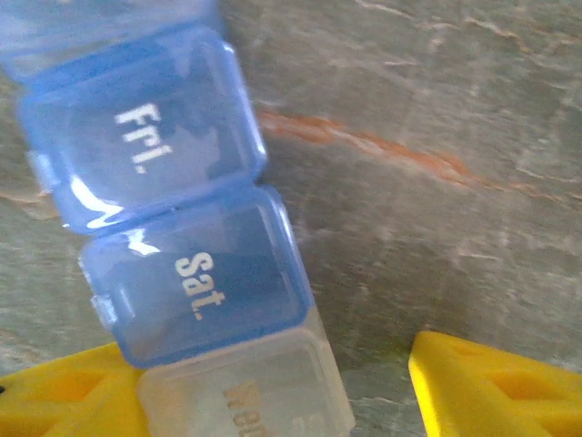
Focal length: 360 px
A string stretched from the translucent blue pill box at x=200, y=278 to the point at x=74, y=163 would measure 3.3 centimetres.
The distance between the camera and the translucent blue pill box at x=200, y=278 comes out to 7.1 centimetres.
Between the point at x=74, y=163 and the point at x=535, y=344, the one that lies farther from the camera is the point at x=535, y=344.
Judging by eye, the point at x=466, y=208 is 8.6 centimetres from the camera.
